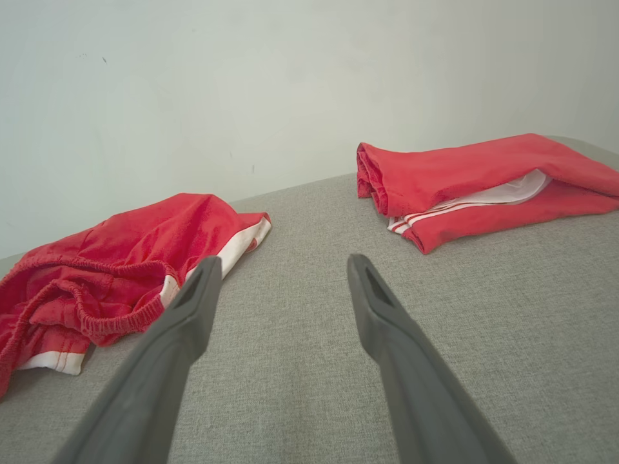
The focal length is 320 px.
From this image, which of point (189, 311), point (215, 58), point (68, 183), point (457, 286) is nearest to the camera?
point (189, 311)

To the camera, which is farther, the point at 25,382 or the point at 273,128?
the point at 273,128

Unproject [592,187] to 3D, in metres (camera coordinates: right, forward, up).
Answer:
(0.228, 0.260, 0.036)

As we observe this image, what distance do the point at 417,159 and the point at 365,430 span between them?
0.961ft

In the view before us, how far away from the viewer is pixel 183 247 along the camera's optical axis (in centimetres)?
29.1

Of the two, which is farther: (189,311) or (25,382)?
(25,382)

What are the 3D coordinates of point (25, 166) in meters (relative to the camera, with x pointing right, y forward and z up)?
(-0.571, 0.610, 0.133)

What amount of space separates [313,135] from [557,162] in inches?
16.04

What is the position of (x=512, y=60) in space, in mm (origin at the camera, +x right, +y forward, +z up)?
(340, 556, 288)

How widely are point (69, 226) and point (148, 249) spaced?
0.537 meters

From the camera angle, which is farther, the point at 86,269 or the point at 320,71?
the point at 320,71

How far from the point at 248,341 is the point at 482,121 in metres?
0.589

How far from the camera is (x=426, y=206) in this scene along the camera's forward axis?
27.8 cm

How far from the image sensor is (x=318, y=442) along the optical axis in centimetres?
15.7

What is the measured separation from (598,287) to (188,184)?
0.623m

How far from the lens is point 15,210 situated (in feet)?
2.123

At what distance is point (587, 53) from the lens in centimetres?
55.2

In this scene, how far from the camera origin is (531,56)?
1.815 feet

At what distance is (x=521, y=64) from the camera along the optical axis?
55.9 centimetres

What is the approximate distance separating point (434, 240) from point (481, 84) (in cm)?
45.9

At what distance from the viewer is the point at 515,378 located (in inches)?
6.46

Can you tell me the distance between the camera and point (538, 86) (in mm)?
574

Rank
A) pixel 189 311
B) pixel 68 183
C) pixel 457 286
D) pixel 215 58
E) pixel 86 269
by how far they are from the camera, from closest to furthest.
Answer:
1. pixel 189 311
2. pixel 457 286
3. pixel 86 269
4. pixel 215 58
5. pixel 68 183
